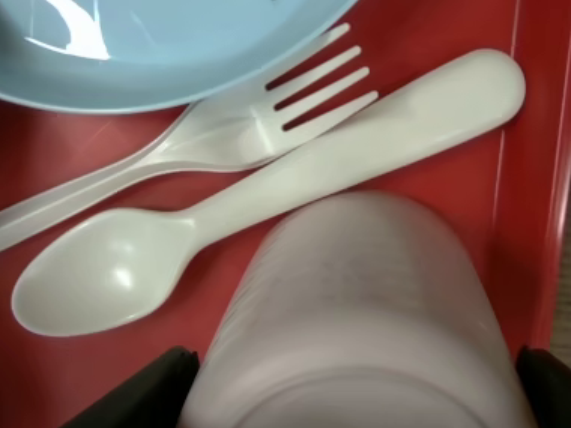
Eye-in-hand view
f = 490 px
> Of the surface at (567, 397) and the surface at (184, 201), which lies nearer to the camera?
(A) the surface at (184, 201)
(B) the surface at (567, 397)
(B)
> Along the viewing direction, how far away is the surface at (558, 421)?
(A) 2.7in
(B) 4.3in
(A)
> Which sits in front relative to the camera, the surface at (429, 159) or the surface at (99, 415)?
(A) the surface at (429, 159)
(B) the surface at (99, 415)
(B)
